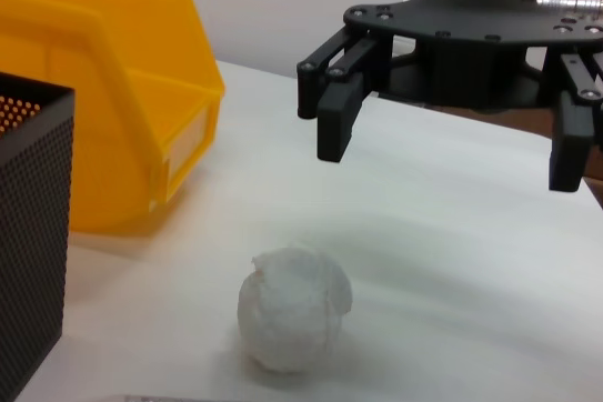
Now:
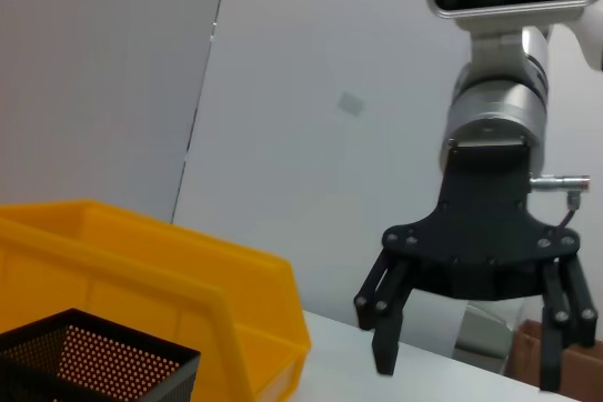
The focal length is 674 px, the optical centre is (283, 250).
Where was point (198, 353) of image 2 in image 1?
[70, 91]
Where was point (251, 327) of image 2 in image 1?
[151, 72]
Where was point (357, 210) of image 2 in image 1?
out of view
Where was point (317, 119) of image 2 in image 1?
out of view
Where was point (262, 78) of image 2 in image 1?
out of view
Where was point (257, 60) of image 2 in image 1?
out of view
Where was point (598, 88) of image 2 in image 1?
out of view
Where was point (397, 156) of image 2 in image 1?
out of view
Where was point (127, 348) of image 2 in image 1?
out of view
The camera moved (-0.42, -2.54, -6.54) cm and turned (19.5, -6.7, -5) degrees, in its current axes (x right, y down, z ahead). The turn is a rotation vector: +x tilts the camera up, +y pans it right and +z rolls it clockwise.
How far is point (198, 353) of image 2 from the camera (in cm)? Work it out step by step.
Same point in image 1: (70, 91)
Lens distortion: small
With the camera's turn undone = (70, 91) rotated by (-19.5, 6.7, 5) degrees = (163, 311)
Disparity in y = 311 - 353 = -42 px
Pixels from centre = 311 - 250 = 61 px
Depth = (focal length × move down - pixels from centre × move ahead) / disparity = (674 × (-2.54) - 61 × (-6.54)) / (-42) = (-1711.96 - (-398.94)) / (-42) = -1313.02 / (-42) = 31.3 cm
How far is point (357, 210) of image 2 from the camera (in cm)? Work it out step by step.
Same point in image 1: out of view, so can't triangulate
Depth ≈ 86.2 cm
